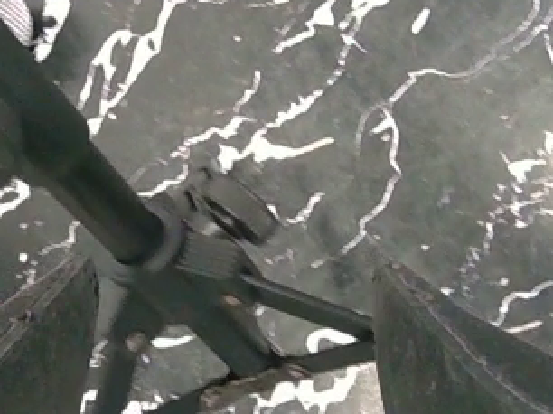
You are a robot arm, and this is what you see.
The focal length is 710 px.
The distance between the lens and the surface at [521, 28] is 26 cm.
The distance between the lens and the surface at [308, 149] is 29 cm.
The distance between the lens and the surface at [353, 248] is 28 cm.
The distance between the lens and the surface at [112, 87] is 33 cm.
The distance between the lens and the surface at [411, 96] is 27 cm.
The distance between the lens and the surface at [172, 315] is 18 cm.
